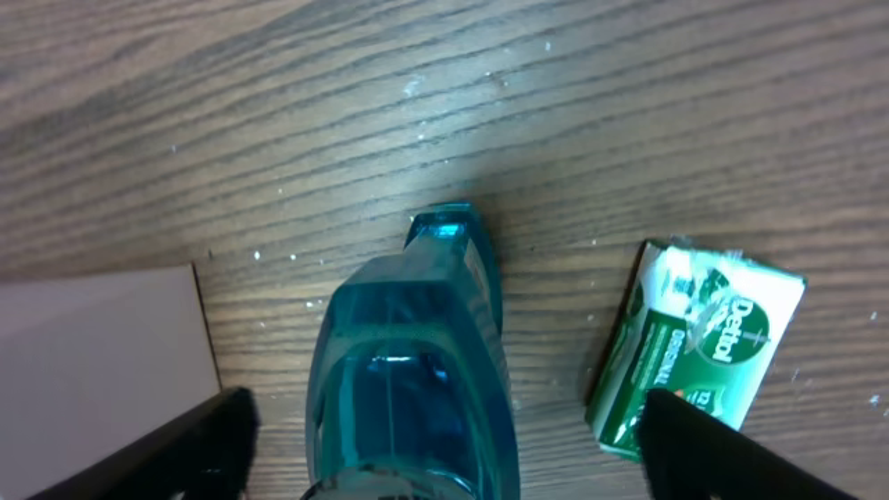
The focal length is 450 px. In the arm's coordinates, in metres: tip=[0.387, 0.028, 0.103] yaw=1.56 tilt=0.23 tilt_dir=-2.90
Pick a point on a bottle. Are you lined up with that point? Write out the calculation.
Bottle: pixel (409, 410)
Spot straight below the gripper: (456, 274)
Gap right in the picture ≈ -0.004 m
Gap up in the picture ≈ 0.012 m (measured in the arm's xy plane; from this camera angle, the point appears below the landing spot)
Picture right, in the arm's axes = (cos(yaw), sin(yaw)) = (cos(1.56), sin(1.56)) = (0.011, 1.000)
Picture up, in the arm's axes = (-sin(yaw), cos(yaw)) = (-1.000, 0.011)
Move = gap right × picture right + gap up × picture up = -0.004 × (0.011, 1.000) + 0.012 × (-1.000, 0.011) = (-0.012, -0.004) m
Target = tip + move = (0.387, 0.028) + (-0.012, -0.004) = (0.375, 0.024) m
Distance to move = √((-0.012)² + (-0.004)²) = 0.013 m
Lined up (within 0.02 m)? 0.013 < 0.02, so yes
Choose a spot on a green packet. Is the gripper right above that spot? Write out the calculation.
Green packet: pixel (711, 304)
Spot straight below the gripper: (456, 274)
Gap right in the picture ≈ 0.097 m
Gap up in the picture ≈ -0.001 m
Picture right, in the arm's axes = (cos(yaw), sin(yaw)) = (cos(1.56), sin(1.56)) = (0.011, 1.000)
Picture up, in the arm's axes = (-sin(yaw), cos(yaw)) = (-1.000, 0.011)
Move = gap right × picture right + gap up × picture up = 0.097 × (0.011, 1.000) + (-0.001) × (-1.000, 0.011) = (0.002, 0.097) m
Target = tip + move = (0.387, 0.028) + (0.002, 0.097) = (0.389, 0.125) m
Distance to move = √(0.002² + 0.097²) = 0.097 m
Lined up (within 0.02 m)? 0.097 ≥ 0.02, so no
